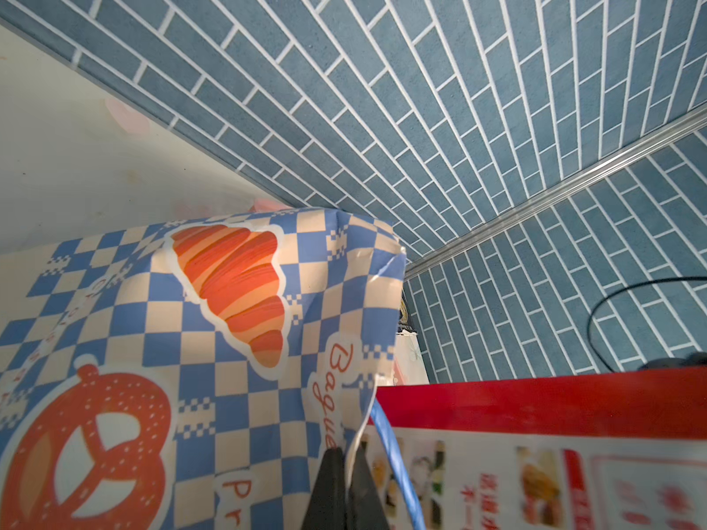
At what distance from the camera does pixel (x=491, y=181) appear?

It's roughly 30.8 inches from the lens.

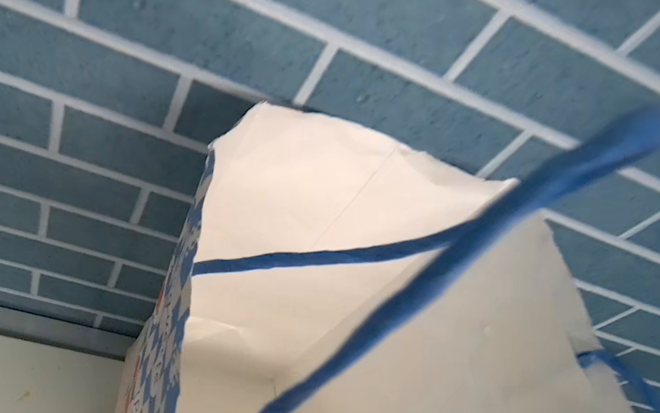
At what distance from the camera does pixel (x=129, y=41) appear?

It's roughly 9.3 inches from the lens.

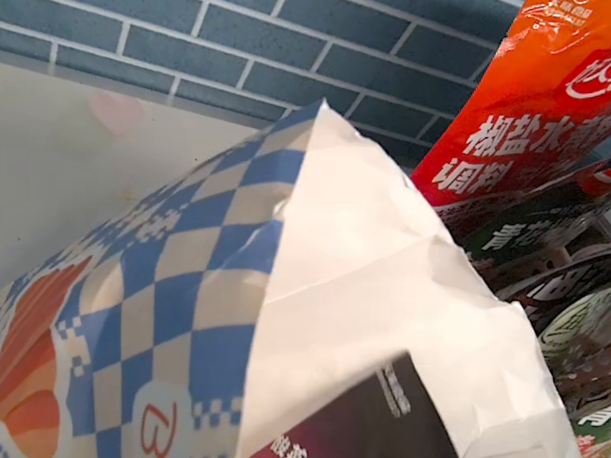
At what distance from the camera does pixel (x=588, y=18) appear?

It's roughly 15.6 inches from the lens.

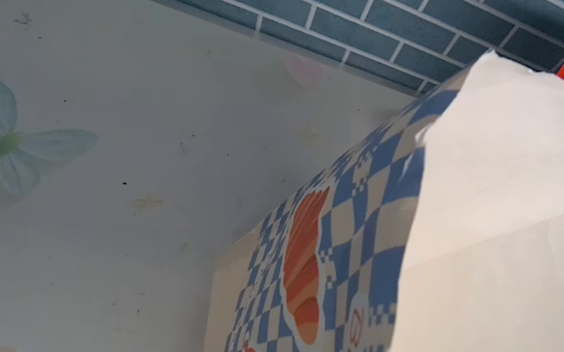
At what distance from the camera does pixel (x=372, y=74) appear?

It's roughly 24.1 inches from the lens.

